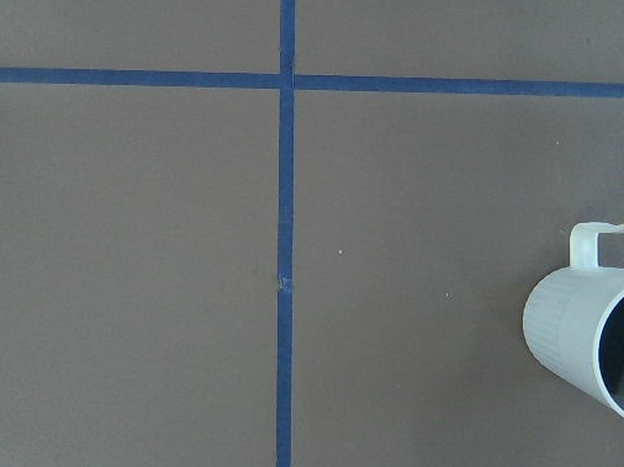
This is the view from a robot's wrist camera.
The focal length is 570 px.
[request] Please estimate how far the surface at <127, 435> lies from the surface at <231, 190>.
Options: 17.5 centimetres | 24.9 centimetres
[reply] 17.5 centimetres
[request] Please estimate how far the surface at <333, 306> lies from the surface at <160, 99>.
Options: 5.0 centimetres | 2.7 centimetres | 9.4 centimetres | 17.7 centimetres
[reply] 17.7 centimetres
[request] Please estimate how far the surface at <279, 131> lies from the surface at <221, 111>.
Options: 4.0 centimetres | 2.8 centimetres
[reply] 4.0 centimetres
